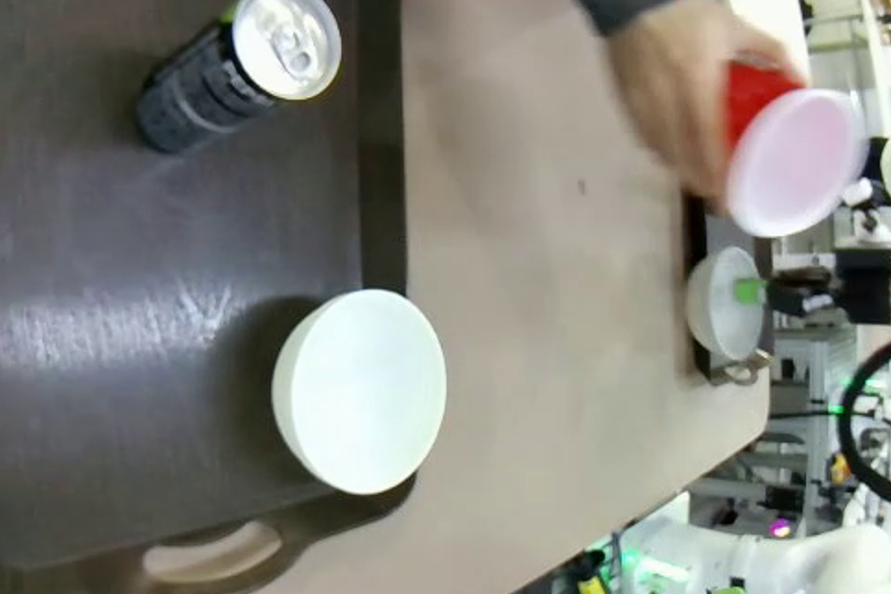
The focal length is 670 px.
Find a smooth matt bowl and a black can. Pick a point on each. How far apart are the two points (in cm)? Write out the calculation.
Smooth matt bowl: pixel (358, 390), depth ≈ 37.1 cm
Black can: pixel (268, 54), depth ≈ 23.7 cm
Gap in the image plane ≈ 13.8 cm
Depth gap = 37.1 - 23.7 = 13.4 cm
Distance = √(gap in the image plane² + depth gap²) = √(13.8² + 13.4²) = 19.2 cm
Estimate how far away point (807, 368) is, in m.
2.257
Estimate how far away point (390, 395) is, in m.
0.386
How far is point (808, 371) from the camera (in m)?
2.229
